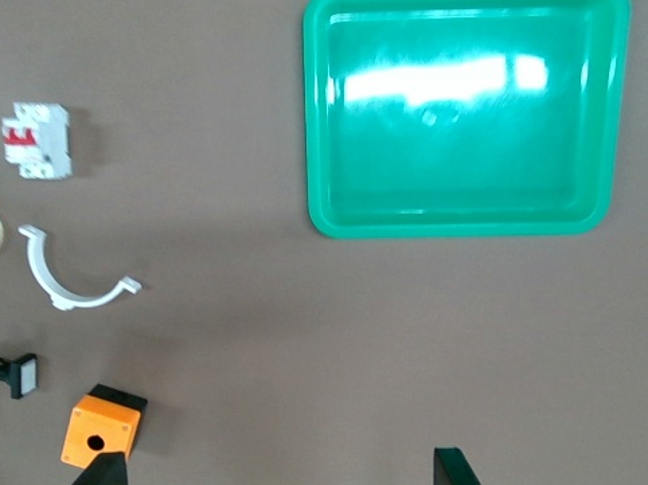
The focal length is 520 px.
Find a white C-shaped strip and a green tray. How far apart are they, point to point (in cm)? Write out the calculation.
White C-shaped strip: pixel (65, 300), depth ≈ 63.1 cm
Green tray: pixel (465, 98), depth ≈ 57.0 cm
Difference across the image ≈ 52.2 cm
Depth difference = 63.1 − 57.0 = 6.1 cm
Straight-line distance = √(difference across the image² + depth difference²) = √(52.2² + 6.1²) = 52.6 cm
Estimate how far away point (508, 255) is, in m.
0.612
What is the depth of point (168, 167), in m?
0.604
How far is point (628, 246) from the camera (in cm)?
60.3
